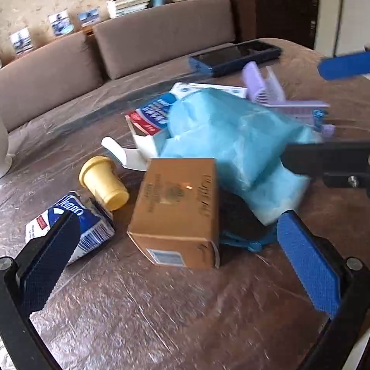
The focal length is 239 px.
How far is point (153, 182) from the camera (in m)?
0.142
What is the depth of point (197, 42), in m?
1.432
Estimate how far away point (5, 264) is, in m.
0.060
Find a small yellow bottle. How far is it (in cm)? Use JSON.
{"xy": [104, 183], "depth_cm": 18.8}
